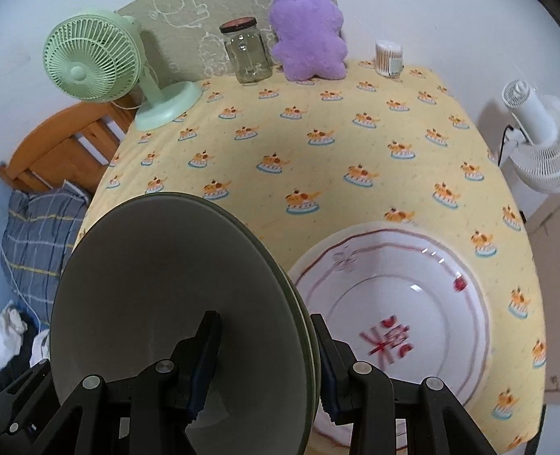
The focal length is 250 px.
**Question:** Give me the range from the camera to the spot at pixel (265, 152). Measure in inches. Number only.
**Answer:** 13.5

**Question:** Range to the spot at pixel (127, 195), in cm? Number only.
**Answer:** 36.0

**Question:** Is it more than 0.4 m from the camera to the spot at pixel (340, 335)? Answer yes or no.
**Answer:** No.

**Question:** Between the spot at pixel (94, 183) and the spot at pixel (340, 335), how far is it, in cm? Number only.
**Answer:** 106.4

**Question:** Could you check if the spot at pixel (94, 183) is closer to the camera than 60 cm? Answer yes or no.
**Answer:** No.

